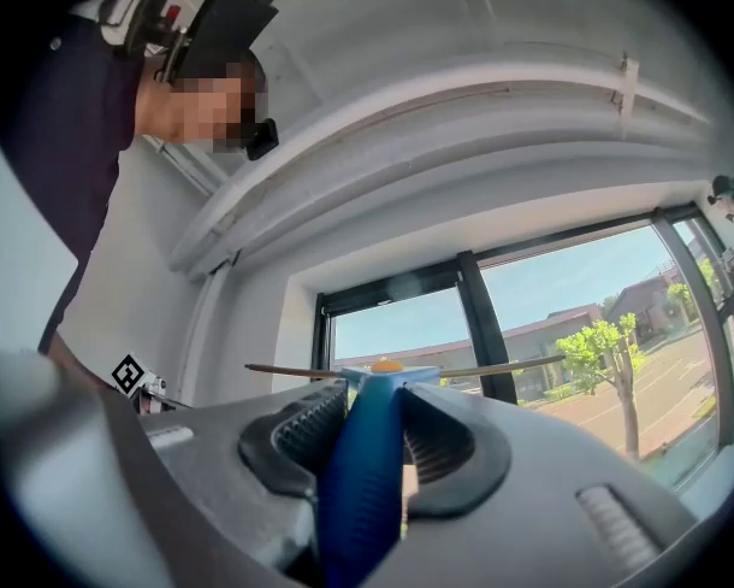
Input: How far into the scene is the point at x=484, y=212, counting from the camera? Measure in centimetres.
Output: 55.2 centimetres
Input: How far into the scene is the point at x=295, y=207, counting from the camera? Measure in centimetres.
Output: 67.5 centimetres
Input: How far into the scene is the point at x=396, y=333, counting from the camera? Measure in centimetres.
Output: 87.6 centimetres
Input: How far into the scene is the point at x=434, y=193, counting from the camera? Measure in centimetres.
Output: 65.7 centimetres
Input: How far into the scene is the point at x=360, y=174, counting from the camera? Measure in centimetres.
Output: 58.3 centimetres
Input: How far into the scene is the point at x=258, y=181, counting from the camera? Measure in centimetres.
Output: 56.5 centimetres
